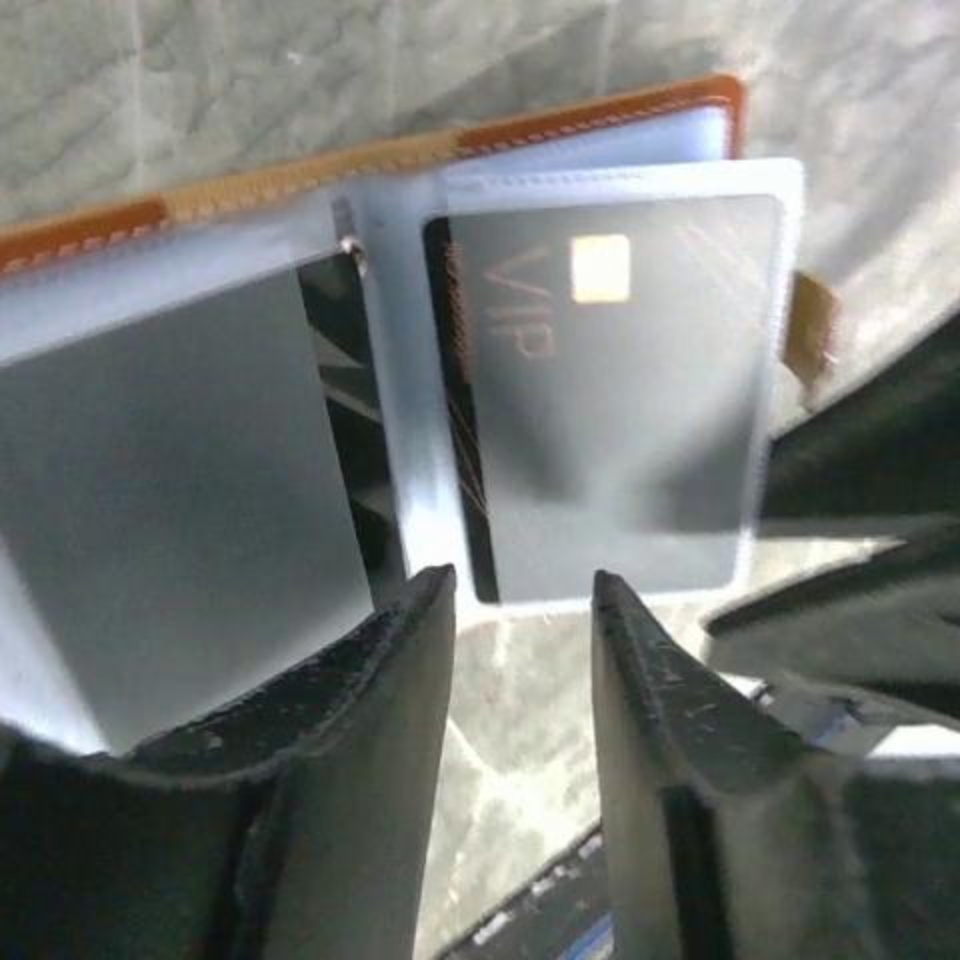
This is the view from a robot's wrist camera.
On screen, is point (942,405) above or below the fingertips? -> Above
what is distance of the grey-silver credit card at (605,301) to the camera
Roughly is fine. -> Roughly 14 centimetres
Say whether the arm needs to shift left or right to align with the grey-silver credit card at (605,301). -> Right
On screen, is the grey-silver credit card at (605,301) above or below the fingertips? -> Above
